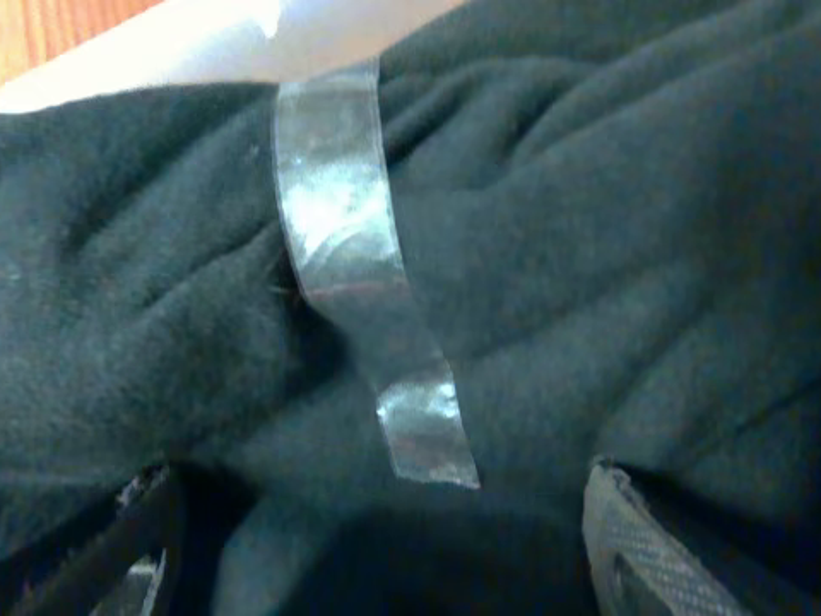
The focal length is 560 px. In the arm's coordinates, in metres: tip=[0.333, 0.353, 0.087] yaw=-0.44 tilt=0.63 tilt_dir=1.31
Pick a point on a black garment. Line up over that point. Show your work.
Black garment: pixel (655, 153)
Where the gripper would land: (382, 509)
Gap right in the picture ~ 0.047 m
Gap up in the picture ~ 0.060 m
Picture right, in the arm's axes = (cos(yaw), sin(yaw)) = (cos(-0.44), sin(-0.44)) = (0.905, -0.426)
Picture up, in the arm's axes = (-sin(yaw), cos(yaw)) = (0.426, 0.905)
Move = gap right * picture right + gap up * picture up = 0.047 * (0.905, -0.426) + 0.060 * (0.426, 0.905) = (0.068, 0.034) m
Target = tip + move = (0.333, 0.353) + (0.068, 0.034) = (0.401, 0.387) m
Distance to move = sqrt(0.068**2 + 0.034**2) = 0.076 m
Lined up before moving (within 0.02 m)? 0.076 >= 0.02, so no
